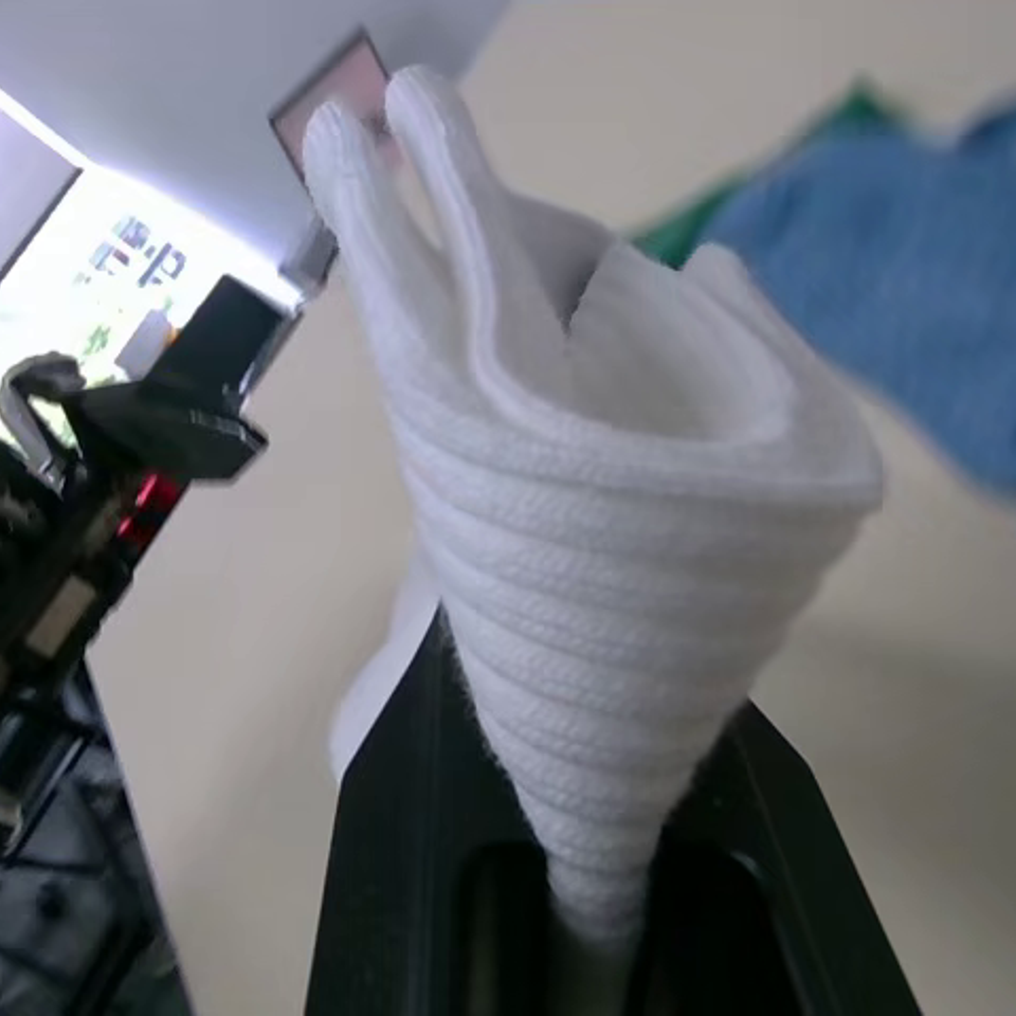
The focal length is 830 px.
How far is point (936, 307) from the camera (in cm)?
23.9
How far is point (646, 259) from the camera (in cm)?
8.2
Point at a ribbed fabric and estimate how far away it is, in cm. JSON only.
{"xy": [606, 665], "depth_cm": 5.5}
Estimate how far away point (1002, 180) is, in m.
0.24
